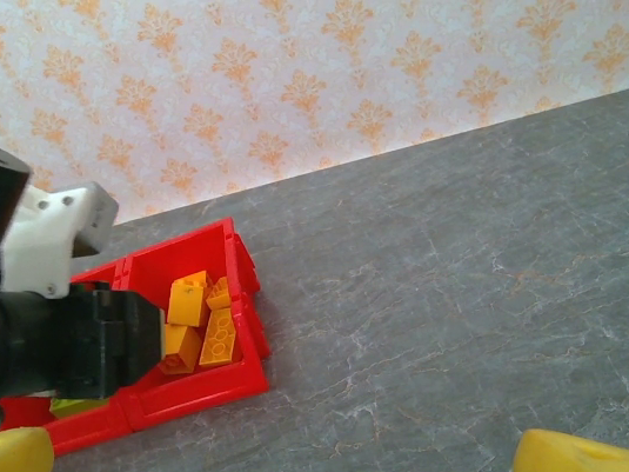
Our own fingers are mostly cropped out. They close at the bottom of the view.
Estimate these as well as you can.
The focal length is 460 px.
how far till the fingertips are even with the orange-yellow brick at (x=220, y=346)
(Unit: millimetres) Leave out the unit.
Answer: 282
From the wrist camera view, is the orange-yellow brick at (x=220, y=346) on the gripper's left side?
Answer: Yes
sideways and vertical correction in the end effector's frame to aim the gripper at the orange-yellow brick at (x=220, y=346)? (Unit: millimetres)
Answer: left 58, down 167
